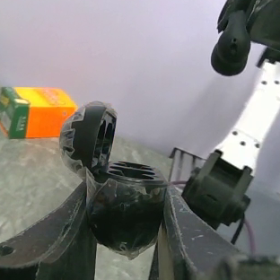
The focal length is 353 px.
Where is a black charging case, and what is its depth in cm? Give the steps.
Pixel: (121, 215)
Edge pixels: (88, 103), (145, 249)
Apparent size = √((145 − 88)² + (249 − 103)²) = 157 px
Physical size ≈ 5.1 cm
Distance from the camera = focal length × physical size / apparent size = 353 × 5.1 / 157 = 11.5 cm
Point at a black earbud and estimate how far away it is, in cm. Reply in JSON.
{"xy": [230, 52], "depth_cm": 14.0}
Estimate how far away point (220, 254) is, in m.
0.076
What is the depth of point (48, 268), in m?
0.068
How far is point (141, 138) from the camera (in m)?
0.816
